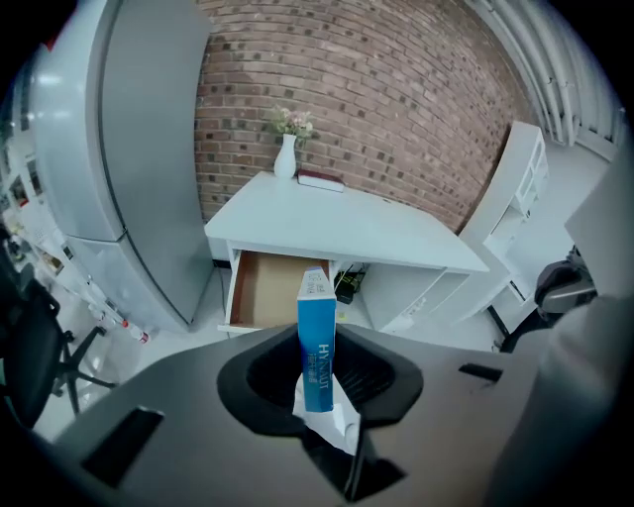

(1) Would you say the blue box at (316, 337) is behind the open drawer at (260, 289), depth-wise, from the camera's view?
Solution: No
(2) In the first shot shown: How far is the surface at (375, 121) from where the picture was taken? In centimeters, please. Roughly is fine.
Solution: It's 67 cm away.
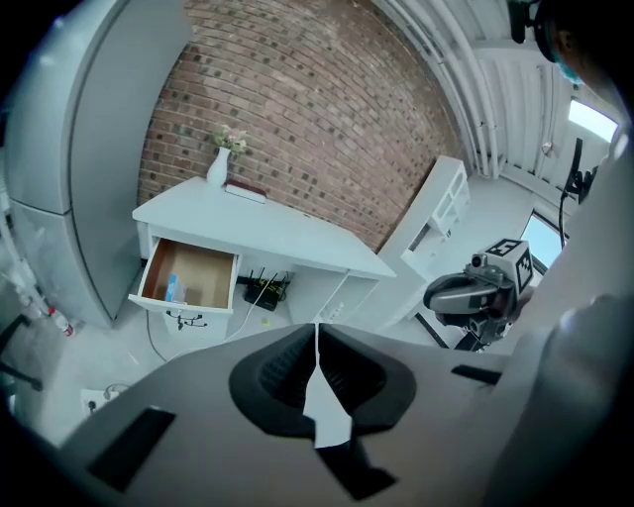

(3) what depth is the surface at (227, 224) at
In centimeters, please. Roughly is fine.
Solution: Roughly 51 cm.
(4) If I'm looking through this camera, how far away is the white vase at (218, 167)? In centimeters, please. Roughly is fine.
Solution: The depth is 69 cm.
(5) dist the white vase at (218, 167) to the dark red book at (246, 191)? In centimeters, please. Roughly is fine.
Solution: Somewhere around 21 cm.
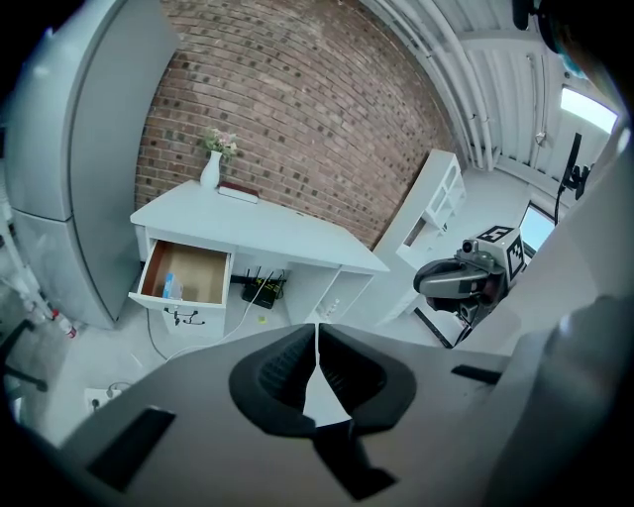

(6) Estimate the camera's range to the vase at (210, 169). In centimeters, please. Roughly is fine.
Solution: The camera is 70 cm from the vase at (210, 169).
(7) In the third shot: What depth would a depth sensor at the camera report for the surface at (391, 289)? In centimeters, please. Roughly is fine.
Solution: Looks like 156 cm.
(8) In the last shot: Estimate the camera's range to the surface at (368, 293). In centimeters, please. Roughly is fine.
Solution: Roughly 179 cm from the viewpoint.
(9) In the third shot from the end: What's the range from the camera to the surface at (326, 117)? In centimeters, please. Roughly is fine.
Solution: 64 cm.
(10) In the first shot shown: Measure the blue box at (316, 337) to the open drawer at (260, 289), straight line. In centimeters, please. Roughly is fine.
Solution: Roughly 48 cm in a straight line.
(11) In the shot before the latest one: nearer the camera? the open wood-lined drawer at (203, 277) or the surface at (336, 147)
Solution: the open wood-lined drawer at (203, 277)
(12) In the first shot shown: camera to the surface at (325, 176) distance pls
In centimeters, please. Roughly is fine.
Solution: 77 cm, roughly.
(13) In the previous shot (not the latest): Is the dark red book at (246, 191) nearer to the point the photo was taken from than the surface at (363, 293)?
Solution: Yes
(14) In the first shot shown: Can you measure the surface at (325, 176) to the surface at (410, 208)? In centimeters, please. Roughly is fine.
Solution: About 71 cm apart.
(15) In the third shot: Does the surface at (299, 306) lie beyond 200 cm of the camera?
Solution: No
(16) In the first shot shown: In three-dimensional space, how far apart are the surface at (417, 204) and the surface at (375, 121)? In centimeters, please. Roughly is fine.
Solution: I'd say 72 cm.
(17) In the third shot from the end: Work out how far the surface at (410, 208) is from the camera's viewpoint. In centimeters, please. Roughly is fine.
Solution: About 101 cm from the camera.
